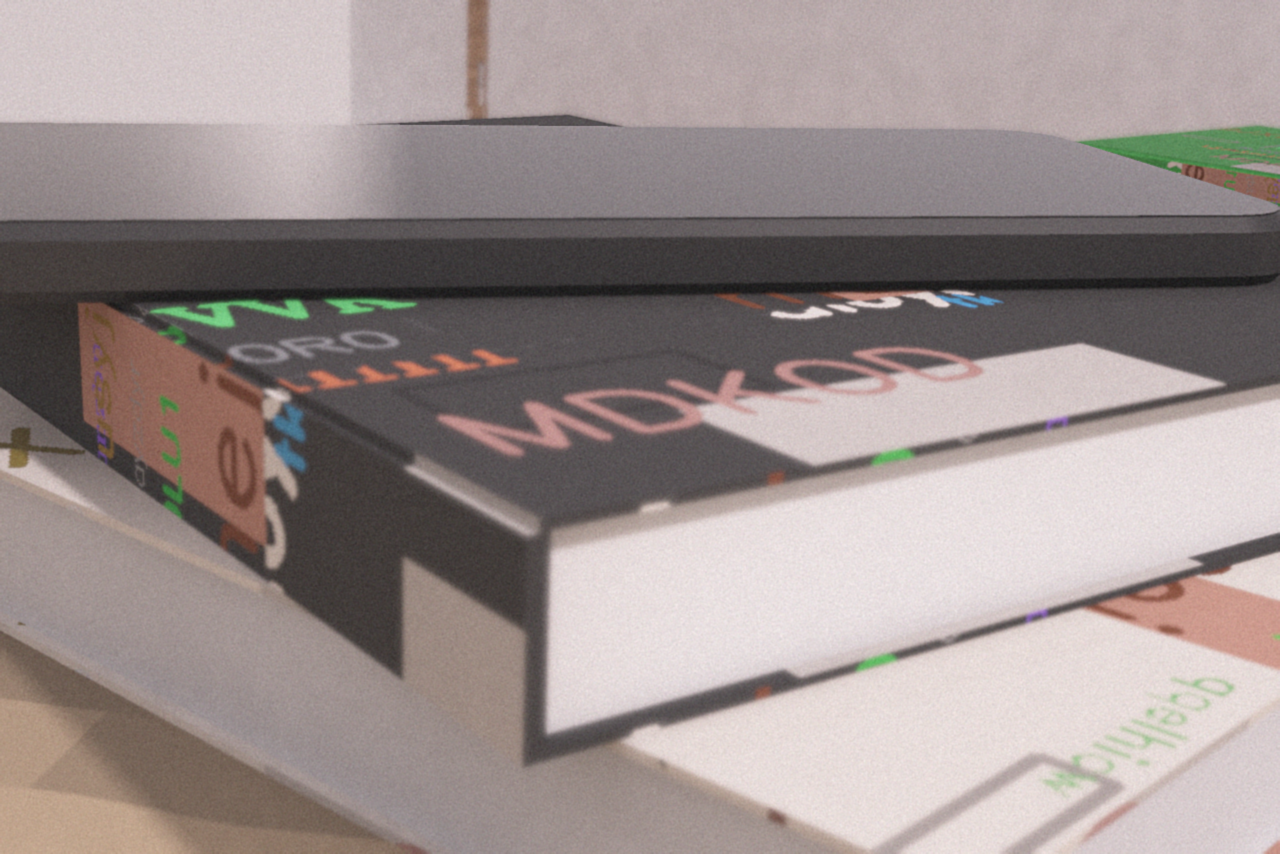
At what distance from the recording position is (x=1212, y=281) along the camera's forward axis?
210mm

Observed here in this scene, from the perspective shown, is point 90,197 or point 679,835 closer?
point 679,835

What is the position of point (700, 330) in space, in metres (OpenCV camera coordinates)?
(0.006, -0.009, 0.182)

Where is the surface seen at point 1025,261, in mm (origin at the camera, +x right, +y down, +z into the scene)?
(42, -18, 204)

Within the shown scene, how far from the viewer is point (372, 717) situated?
0.520 feet

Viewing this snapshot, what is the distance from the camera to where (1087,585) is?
16.7cm

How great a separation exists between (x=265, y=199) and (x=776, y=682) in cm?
8.4

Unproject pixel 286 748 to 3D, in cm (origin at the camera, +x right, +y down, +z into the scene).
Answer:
(-3.2, 2.9, 16.8)

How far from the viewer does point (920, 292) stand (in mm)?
203

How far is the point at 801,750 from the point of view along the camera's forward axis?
13.6cm

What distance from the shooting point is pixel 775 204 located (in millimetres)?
205

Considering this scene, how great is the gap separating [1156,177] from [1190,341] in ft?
0.19

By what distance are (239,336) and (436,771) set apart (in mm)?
46

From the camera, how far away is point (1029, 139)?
0.27 meters

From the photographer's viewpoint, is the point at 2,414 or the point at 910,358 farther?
the point at 2,414

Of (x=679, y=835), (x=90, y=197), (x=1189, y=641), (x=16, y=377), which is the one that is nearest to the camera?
(x=679, y=835)

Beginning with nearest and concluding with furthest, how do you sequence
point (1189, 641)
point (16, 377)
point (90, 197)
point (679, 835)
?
point (679, 835), point (1189, 641), point (90, 197), point (16, 377)

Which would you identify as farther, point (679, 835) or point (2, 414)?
point (2, 414)

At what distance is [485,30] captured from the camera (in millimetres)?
3581

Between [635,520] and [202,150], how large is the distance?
11.6cm

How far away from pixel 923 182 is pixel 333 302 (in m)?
0.08

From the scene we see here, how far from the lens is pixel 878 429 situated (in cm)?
15.1

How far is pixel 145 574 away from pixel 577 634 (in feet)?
0.20
